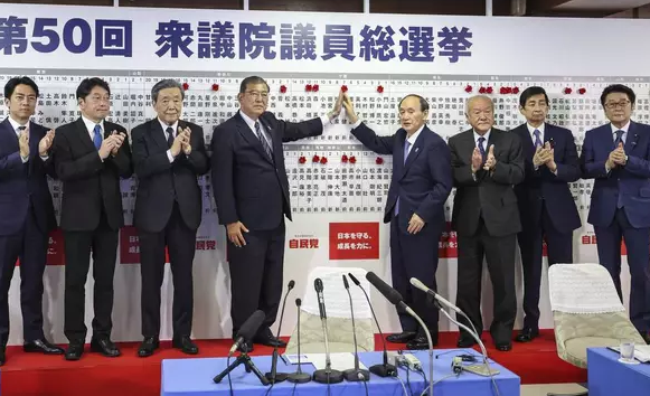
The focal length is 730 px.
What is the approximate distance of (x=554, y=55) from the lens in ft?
17.3

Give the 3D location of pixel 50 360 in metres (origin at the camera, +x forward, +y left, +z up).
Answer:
(4.24, 1.59, -0.95)

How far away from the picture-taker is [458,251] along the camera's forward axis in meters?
4.78

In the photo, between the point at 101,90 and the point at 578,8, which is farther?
the point at 578,8

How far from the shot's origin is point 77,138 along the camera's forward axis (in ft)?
14.2

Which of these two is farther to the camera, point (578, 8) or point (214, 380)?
point (578, 8)

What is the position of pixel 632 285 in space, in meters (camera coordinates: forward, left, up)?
(4.82, -2.03, -0.58)

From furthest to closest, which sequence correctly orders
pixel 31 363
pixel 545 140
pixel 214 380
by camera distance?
pixel 545 140 → pixel 31 363 → pixel 214 380

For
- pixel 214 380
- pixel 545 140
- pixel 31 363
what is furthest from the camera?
pixel 545 140

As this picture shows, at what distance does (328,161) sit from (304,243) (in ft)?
1.94

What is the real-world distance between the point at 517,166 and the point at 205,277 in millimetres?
2189

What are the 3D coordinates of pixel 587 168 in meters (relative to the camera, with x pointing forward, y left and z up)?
(4.82, -1.74, 0.20)

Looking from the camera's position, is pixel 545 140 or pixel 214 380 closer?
pixel 214 380

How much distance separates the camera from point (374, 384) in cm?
250

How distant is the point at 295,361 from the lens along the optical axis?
2.78 metres

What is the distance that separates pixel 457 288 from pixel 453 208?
1.88 feet

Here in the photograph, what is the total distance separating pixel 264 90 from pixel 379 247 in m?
1.41

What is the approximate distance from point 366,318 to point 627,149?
2391 mm

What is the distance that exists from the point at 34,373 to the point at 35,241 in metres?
0.78

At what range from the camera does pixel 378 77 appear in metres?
5.11

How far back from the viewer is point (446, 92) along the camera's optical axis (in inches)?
204

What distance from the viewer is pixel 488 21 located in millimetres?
5210

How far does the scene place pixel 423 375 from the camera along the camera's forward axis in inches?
102
